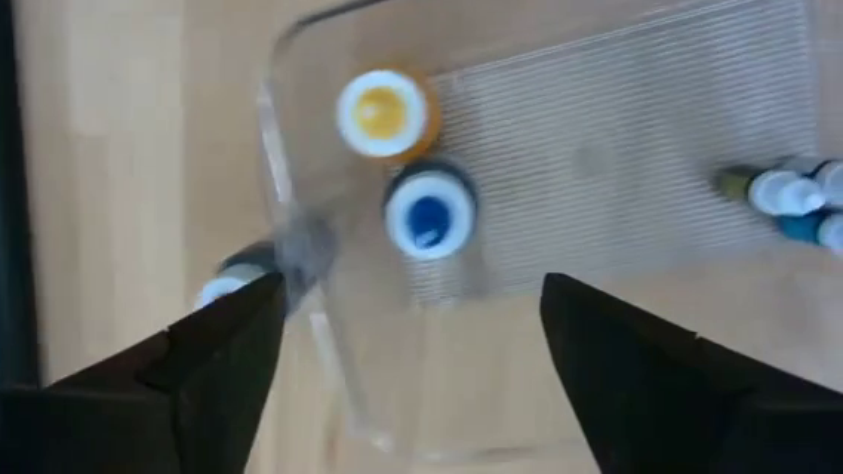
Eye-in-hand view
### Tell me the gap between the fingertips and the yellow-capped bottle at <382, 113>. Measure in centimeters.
6 centimeters

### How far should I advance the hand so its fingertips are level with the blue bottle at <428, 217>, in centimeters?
5 centimeters

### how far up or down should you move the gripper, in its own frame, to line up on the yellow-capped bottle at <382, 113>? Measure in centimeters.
3 centimeters up

